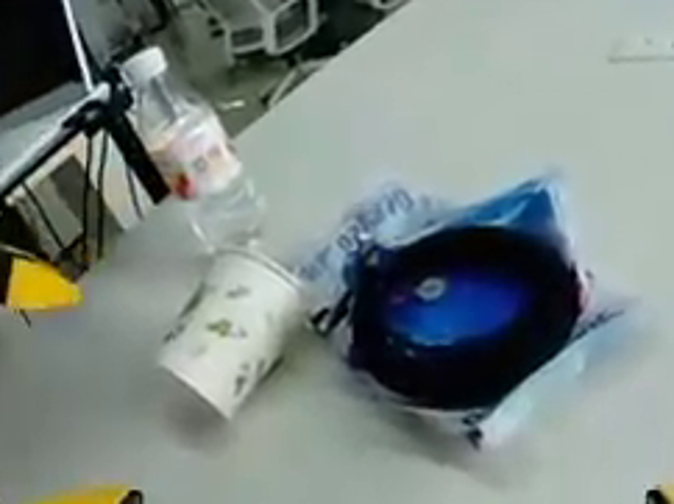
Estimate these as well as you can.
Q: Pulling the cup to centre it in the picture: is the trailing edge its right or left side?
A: left
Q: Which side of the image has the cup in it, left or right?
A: left
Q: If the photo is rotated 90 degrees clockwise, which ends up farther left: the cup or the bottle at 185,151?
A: the cup
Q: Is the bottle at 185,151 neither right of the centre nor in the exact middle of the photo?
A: yes
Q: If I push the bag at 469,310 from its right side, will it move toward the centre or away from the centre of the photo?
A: toward the centre
